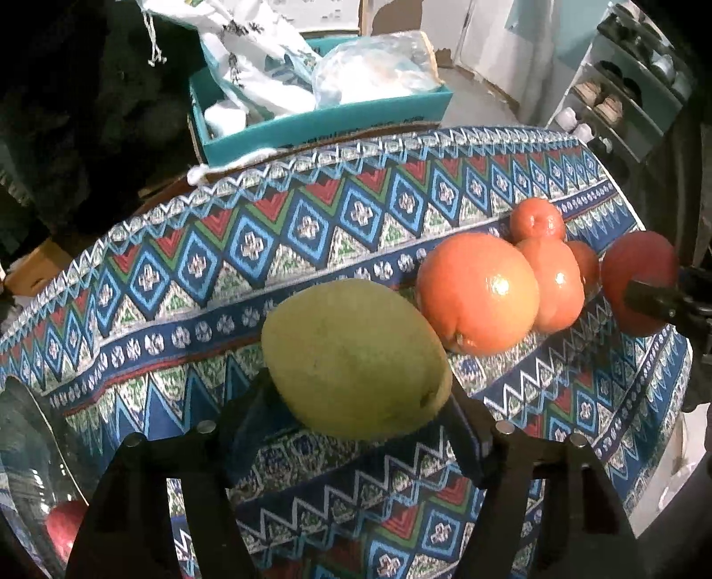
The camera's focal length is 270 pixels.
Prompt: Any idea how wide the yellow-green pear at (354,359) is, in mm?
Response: Probably around 58 millimeters.

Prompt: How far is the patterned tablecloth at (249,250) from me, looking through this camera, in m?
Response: It's about 0.152 meters away.

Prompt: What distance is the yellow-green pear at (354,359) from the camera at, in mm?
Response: 83 millimeters.

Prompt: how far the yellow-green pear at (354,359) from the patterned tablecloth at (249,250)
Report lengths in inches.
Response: Straight line: 4.1 inches.

